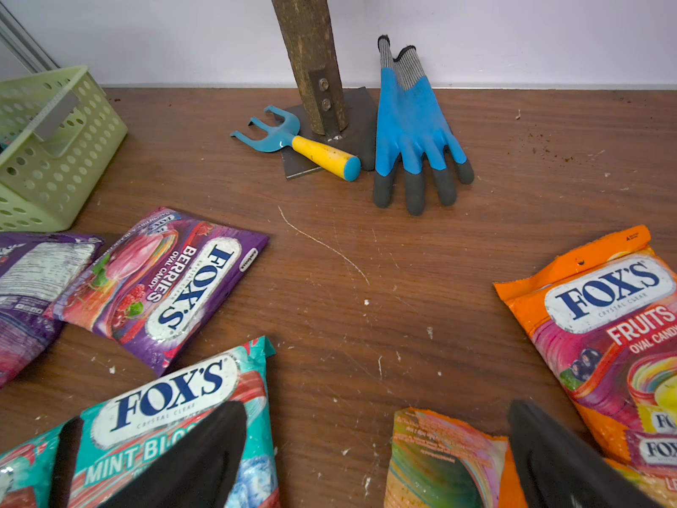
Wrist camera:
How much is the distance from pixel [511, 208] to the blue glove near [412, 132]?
13.7 cm.
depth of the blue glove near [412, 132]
32.9 cm.
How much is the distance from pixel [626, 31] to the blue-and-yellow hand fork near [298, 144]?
42.2 cm.
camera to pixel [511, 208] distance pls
27.6 cm.
